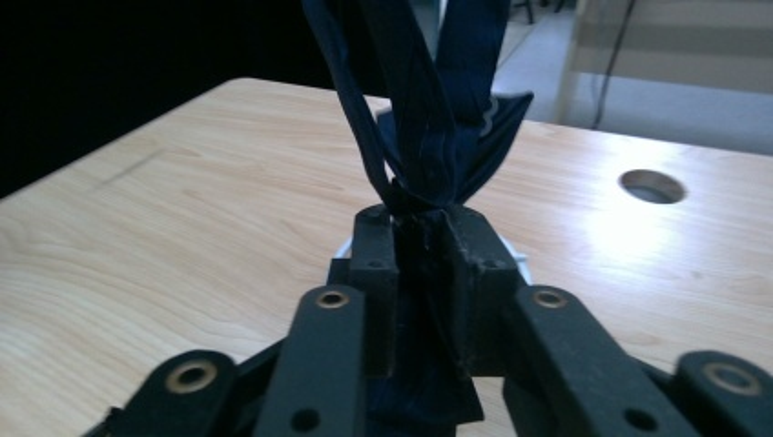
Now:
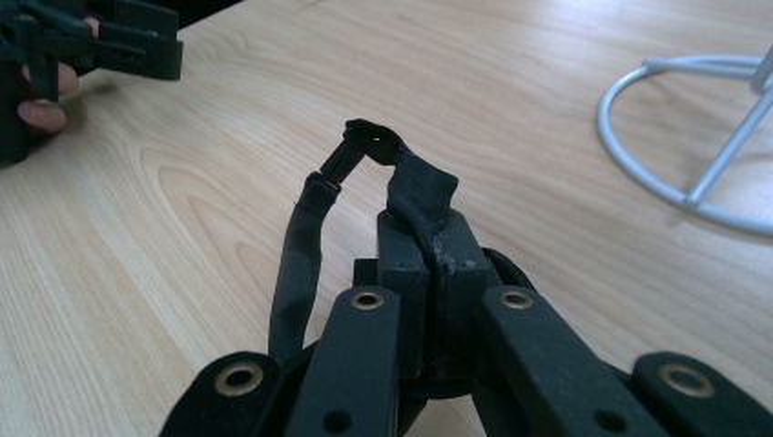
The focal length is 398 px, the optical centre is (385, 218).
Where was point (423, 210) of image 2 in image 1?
moved
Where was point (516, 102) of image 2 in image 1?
[268, 274]
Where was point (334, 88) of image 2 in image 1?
[110, 279]
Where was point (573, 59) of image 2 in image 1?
[320, 222]
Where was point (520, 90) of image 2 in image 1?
[273, 260]
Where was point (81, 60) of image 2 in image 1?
out of view
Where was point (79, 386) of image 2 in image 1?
out of view
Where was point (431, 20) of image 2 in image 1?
[212, 193]
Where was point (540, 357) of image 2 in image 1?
on the gripper
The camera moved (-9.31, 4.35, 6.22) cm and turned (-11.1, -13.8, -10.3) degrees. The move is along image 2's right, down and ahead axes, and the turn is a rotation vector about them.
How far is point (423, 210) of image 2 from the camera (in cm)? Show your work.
In image 1: it moved, so can't triangulate
Estimated depth ~ 9.6 cm
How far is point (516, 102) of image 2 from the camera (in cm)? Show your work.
In image 1: (268, 274)
Lens distortion: small
Corrected for the turn = (268, 274) rotated by (11.1, 13.8, 10.3) degrees = (366, 183)
Shift in x = 366 - 516 = -150 px
Pixels from centre = 366 - 385 = -19 px
Depth = (focal length * move right - pixels from centre * move ahead) / shift = (398 * (-9.31) - (-19) * 6.22) / (-150) = (-3705.38 - (-118.18)) / (-150) = -3587.2 / (-150) = 23.9 cm
